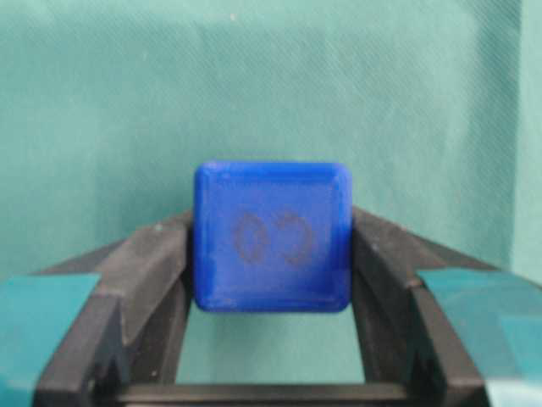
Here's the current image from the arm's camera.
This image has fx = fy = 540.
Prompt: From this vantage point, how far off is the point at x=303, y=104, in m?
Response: Its depth is about 0.173 meters.

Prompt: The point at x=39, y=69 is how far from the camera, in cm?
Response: Maybe 17.0 centimeters.

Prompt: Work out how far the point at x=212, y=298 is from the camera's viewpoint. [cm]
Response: It's about 13.2 centimeters away.

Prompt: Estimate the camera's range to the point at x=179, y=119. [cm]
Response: It's about 17.2 centimeters away.

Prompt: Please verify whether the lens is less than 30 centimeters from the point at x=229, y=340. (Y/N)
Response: Y

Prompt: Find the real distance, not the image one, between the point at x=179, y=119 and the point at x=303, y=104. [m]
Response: It comes to 0.040 meters.

